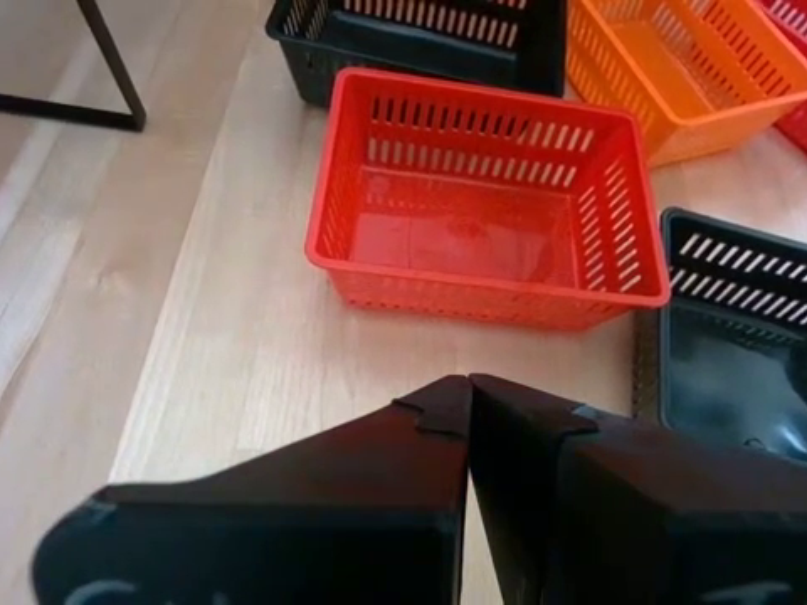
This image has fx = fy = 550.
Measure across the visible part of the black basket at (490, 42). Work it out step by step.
Actual size ≈ 15.7 cm
Edges: (284, 53), (564, 53)
Size in the image = 564 − 284 = 280 px
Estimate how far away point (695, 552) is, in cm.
4.1
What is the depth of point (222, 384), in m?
0.246
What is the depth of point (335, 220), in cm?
25.0
